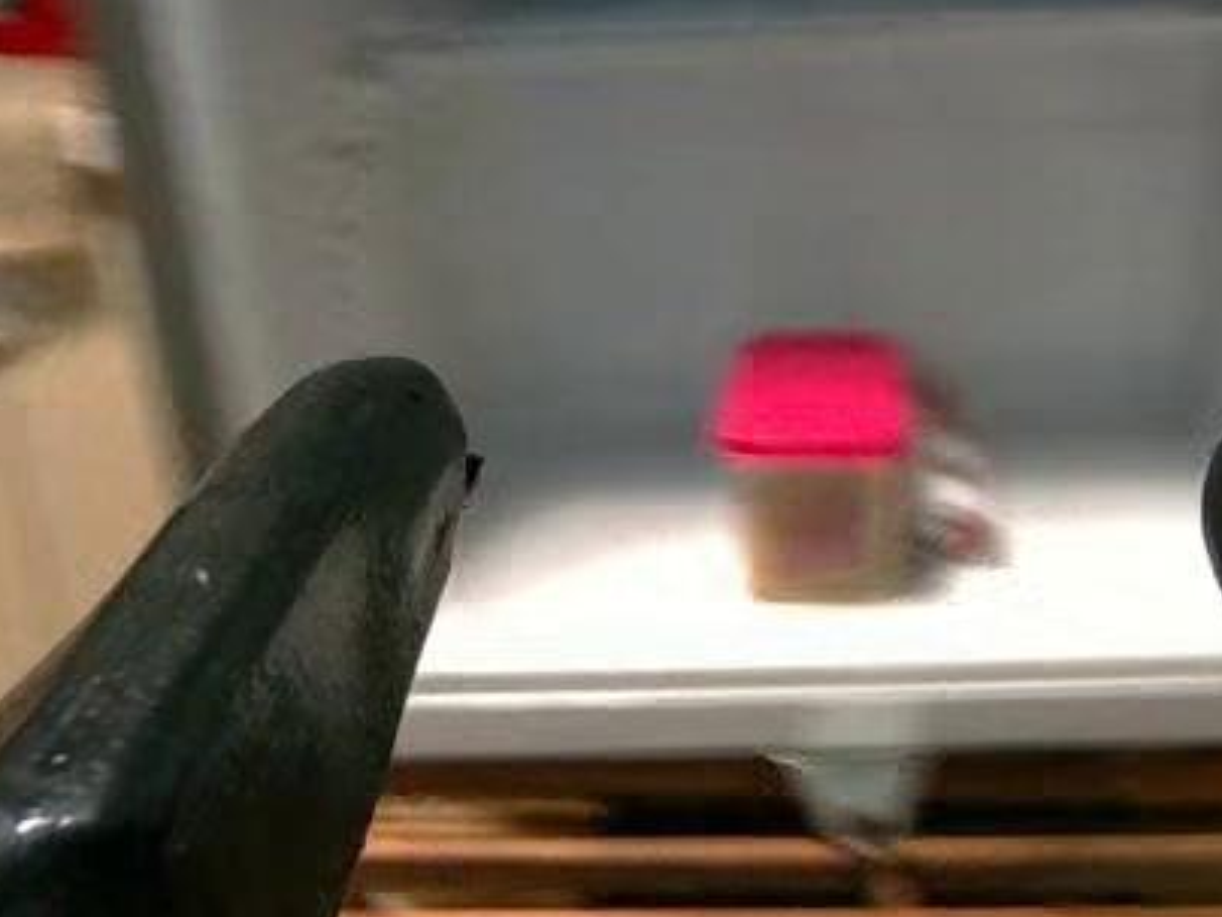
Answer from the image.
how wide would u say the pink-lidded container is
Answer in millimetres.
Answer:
60
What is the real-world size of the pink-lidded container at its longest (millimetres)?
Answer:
102
